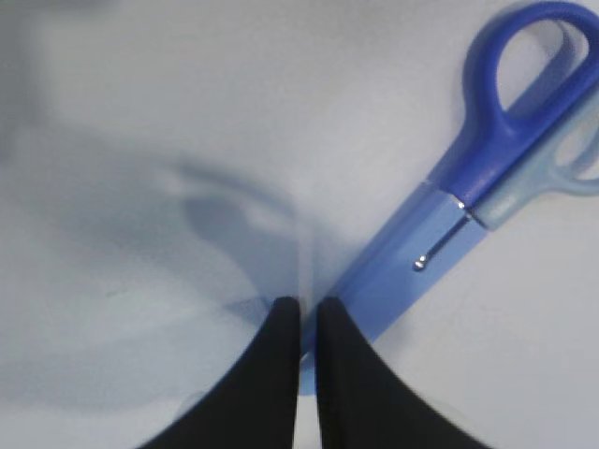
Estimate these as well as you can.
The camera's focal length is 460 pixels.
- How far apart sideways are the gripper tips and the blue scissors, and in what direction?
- Right: 0.051 metres
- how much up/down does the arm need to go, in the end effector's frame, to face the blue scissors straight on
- Up: 0.040 metres
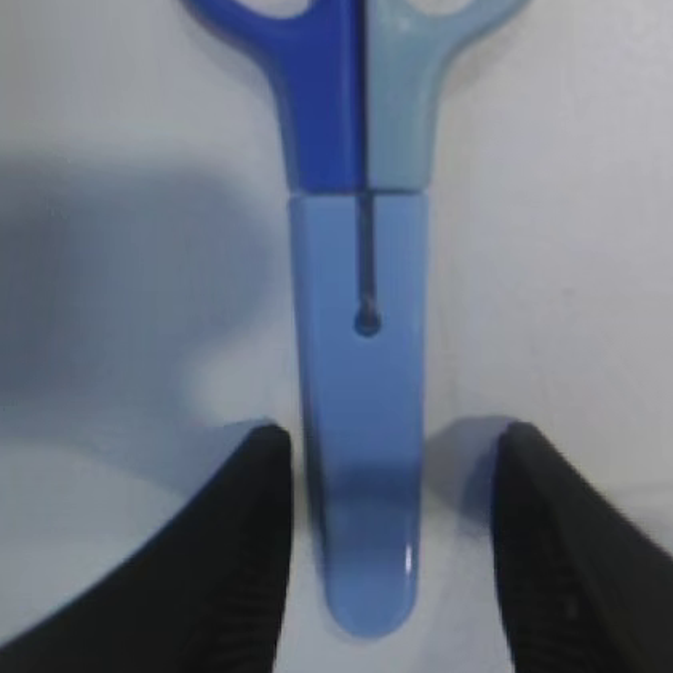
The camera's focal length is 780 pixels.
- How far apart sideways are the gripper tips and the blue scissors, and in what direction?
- Left: 0.005 metres
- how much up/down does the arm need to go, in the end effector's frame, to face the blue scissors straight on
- Up: 0.060 metres
